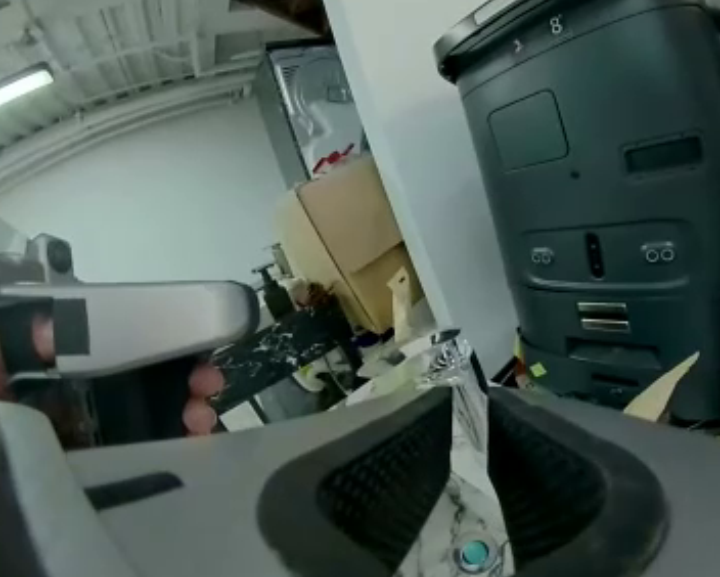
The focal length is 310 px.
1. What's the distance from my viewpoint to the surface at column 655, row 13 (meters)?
0.181
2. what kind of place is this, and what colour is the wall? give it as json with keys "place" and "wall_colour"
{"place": "indoor room with an exposed ceiling", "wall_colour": "white"}
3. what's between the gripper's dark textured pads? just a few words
a shiny, white marbled strip
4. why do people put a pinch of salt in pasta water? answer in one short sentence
it seasons the pasta while it cooks.
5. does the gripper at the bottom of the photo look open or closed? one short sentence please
it looks closed, or nearly so, around a shiny strip in the middle.
